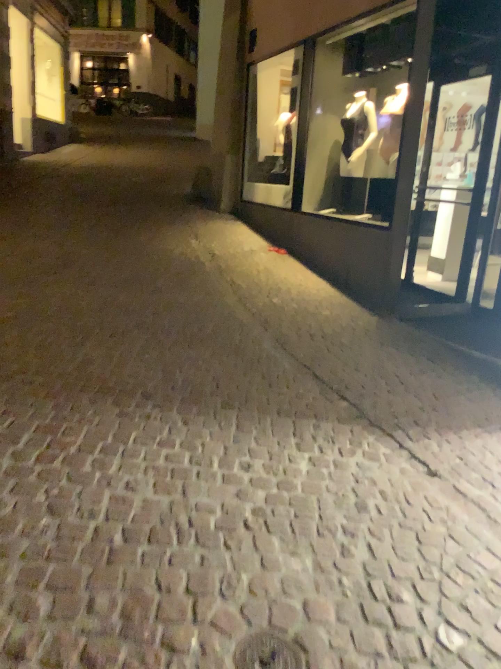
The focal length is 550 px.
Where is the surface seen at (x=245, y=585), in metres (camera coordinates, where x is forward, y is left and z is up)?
(1.77, 0.01, -0.83)

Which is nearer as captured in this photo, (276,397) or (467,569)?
(467,569)

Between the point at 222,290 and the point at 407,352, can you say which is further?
the point at 222,290

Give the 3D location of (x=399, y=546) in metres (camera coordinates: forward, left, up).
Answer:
(2.07, -0.56, -0.82)

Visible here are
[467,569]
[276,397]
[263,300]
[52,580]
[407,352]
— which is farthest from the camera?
[263,300]

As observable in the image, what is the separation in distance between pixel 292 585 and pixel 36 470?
3.50 feet

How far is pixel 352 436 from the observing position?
9.38ft

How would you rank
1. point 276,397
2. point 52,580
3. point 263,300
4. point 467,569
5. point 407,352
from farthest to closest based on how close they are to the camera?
point 263,300, point 407,352, point 276,397, point 467,569, point 52,580

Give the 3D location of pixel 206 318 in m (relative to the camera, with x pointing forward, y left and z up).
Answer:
(4.11, 0.32, 0.06)

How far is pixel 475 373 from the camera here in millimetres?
3709

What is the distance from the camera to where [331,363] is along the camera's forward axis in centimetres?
366

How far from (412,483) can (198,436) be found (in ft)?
3.31

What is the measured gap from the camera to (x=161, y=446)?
97.0 inches

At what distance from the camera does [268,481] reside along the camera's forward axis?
7.73 ft

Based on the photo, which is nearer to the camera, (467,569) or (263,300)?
(467,569)

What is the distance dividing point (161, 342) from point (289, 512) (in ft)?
5.56

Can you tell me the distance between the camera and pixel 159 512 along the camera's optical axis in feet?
6.70

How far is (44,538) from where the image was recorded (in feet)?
5.94

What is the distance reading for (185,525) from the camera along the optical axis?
200 centimetres

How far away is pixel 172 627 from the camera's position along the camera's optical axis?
157 cm

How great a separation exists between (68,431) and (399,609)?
1514 mm

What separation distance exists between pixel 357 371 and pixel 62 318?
1974 millimetres

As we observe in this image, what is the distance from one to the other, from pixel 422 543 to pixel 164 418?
129cm
